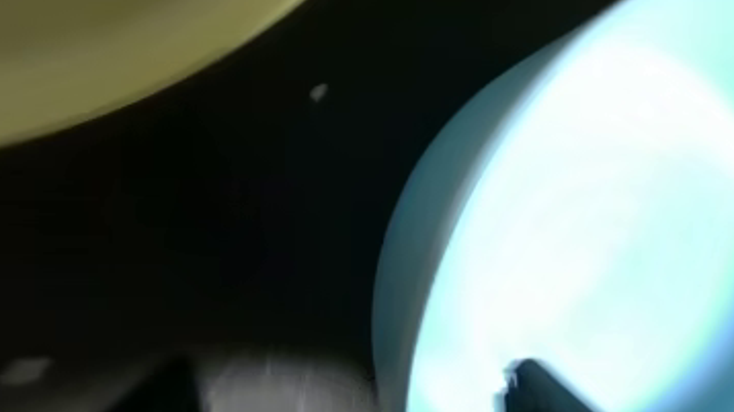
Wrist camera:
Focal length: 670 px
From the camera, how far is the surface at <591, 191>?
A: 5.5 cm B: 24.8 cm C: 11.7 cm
C

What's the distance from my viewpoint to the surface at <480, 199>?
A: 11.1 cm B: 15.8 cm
A

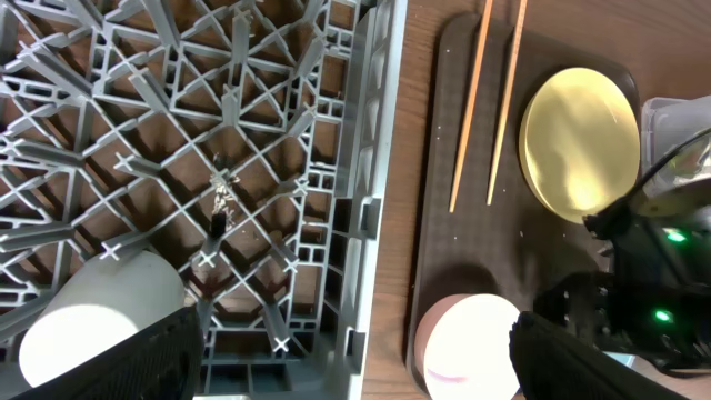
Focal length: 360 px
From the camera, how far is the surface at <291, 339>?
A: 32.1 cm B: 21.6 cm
A

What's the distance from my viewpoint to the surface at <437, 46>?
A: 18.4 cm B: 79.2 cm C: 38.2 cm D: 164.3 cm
C

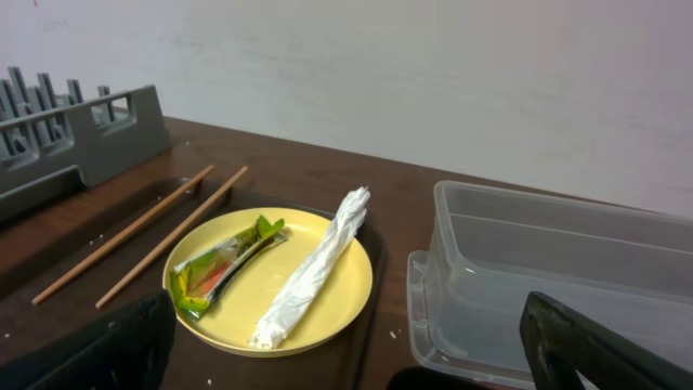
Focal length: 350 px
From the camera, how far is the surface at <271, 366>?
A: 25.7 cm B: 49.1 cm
A

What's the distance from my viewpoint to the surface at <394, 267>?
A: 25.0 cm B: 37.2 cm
B

